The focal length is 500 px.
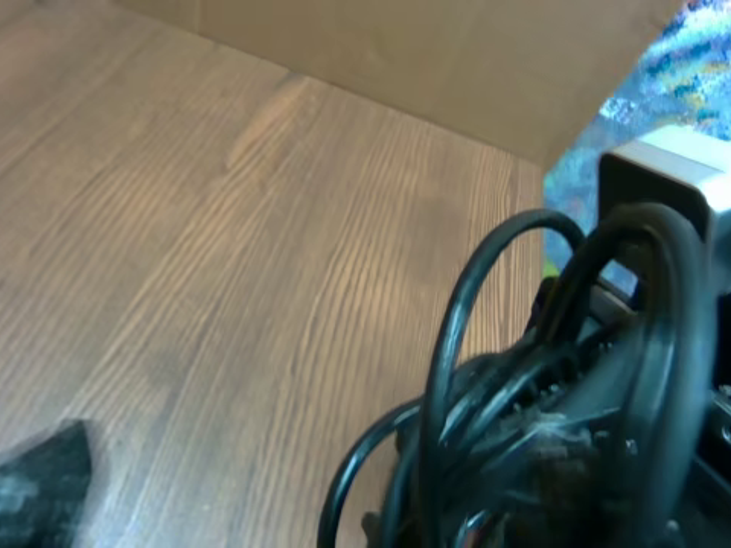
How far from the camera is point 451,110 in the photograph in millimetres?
767

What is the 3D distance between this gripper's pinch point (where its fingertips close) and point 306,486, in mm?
355

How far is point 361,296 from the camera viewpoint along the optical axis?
55.1 centimetres

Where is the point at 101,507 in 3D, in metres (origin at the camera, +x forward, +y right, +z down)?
(0.359, -0.202, 0.179)

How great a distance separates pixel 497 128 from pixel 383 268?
0.340m

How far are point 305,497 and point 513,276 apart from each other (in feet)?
1.238

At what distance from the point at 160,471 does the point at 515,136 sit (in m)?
0.668

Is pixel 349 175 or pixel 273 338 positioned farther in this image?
pixel 349 175

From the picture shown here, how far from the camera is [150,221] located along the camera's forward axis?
1.722ft

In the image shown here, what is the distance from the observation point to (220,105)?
670 millimetres

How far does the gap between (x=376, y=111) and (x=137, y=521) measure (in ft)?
2.056

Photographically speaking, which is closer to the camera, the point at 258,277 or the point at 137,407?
the point at 137,407

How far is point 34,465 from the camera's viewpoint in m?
0.072

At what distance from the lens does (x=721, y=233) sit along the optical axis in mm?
136

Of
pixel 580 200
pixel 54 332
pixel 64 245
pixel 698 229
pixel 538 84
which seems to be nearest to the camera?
pixel 698 229

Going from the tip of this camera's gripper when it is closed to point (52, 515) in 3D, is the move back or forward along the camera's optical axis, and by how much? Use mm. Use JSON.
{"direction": "back", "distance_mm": 18}

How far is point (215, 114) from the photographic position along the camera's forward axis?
0.657 metres

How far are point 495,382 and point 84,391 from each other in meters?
0.380

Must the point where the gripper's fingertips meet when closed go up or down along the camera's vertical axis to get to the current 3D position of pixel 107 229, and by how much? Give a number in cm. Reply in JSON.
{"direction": "up", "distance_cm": 8.2}

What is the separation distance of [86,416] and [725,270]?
431 mm

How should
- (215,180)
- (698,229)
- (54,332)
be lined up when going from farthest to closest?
(215,180) > (54,332) > (698,229)

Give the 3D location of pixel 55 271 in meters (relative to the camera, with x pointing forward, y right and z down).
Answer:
(0.457, -0.302, -0.002)

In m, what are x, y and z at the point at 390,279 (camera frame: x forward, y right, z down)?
(0.577, 0.028, 0.006)

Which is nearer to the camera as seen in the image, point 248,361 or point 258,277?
point 248,361

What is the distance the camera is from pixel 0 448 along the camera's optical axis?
1.178ft

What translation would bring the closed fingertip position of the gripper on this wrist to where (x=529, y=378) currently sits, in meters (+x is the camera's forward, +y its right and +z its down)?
(0.062, 0.059, -0.002)

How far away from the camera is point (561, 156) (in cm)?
78.9
